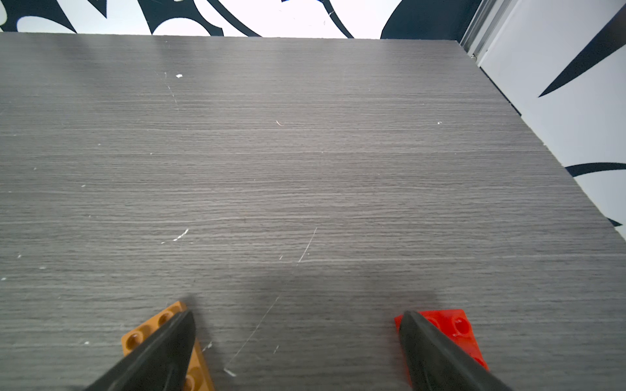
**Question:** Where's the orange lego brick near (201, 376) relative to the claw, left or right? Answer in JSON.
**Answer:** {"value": "left"}

